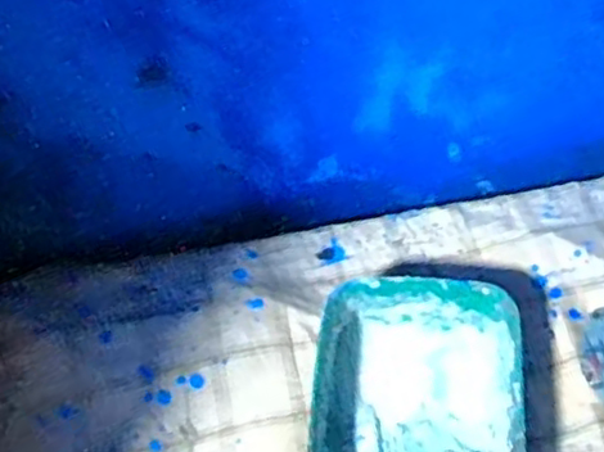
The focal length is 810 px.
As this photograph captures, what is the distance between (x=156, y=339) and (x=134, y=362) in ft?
0.079

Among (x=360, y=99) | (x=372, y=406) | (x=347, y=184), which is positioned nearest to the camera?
(x=372, y=406)

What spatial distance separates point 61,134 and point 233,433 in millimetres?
259

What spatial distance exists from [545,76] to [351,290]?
0.278 m

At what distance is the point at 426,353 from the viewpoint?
622 millimetres

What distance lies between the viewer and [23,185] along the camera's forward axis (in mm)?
647

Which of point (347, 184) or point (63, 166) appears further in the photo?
point (347, 184)

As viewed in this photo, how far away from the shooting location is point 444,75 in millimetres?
673

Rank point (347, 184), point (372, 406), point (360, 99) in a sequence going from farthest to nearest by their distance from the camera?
point (347, 184) > point (360, 99) > point (372, 406)

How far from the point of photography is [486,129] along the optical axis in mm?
748

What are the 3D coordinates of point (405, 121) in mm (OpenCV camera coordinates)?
(92, -92, 713)

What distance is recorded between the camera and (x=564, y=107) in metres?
0.756

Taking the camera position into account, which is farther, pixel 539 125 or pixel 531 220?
pixel 539 125

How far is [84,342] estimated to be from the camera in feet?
2.152

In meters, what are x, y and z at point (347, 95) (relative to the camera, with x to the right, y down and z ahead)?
(0.038, -0.106, 0.663)

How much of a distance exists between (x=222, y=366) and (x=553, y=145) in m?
0.414

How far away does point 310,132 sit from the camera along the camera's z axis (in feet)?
2.266

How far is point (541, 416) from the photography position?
600 millimetres

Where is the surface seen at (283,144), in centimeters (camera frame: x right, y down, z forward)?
(-1.5, -6.9, 69.0)

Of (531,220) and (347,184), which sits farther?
(347,184)

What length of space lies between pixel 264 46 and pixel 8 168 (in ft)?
0.707

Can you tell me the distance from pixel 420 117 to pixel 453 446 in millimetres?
285

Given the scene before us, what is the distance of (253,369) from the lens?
2.036ft
